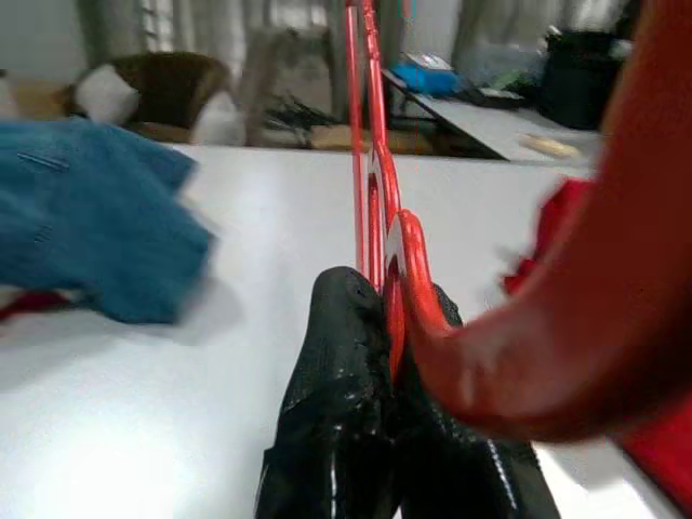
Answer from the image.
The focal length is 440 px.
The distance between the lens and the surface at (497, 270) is 400 millimeters.
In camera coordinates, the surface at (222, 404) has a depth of 247 millimeters.
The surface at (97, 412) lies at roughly 237 millimeters from the camera.
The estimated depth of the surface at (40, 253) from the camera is 269 millimeters.
